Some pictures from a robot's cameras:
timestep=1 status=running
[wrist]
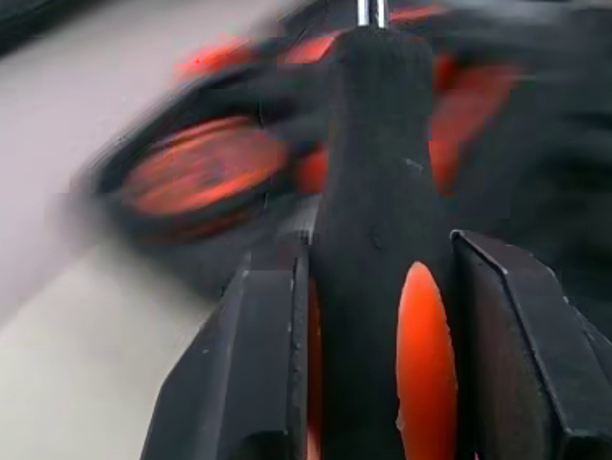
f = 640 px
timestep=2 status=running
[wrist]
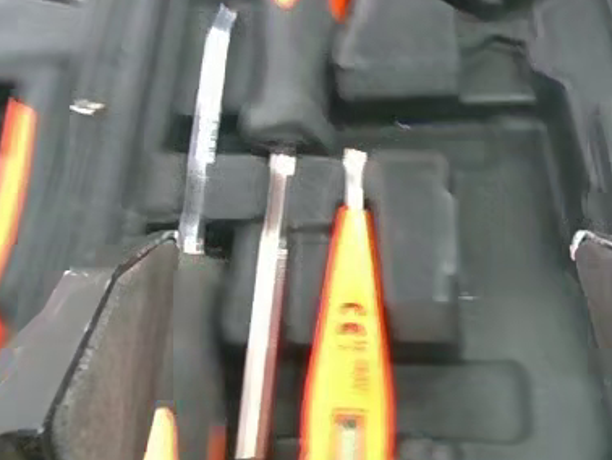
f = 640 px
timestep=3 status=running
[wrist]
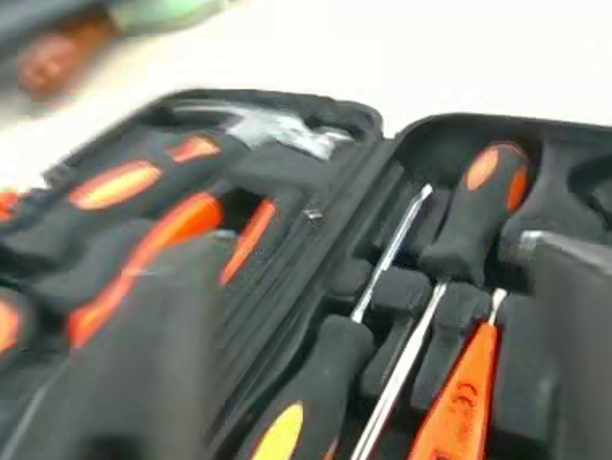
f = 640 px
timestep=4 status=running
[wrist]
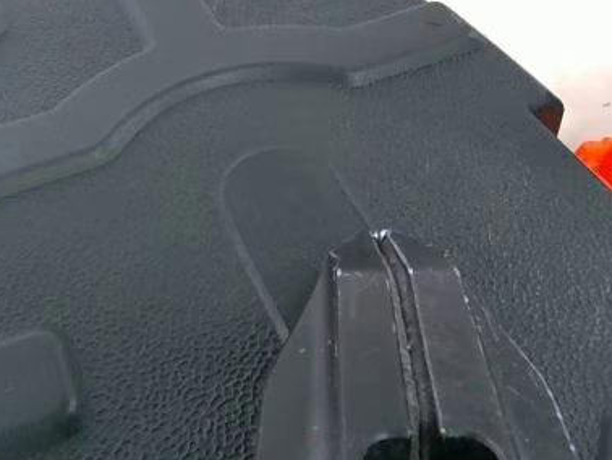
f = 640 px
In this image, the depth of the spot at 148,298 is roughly 10.4 cm.
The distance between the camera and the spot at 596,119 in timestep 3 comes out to 33.3 cm.
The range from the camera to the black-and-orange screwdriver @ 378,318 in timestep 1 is 7.9 cm.
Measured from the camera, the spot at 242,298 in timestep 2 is 15.9 cm away.
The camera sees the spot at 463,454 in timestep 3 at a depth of 16.4 cm.
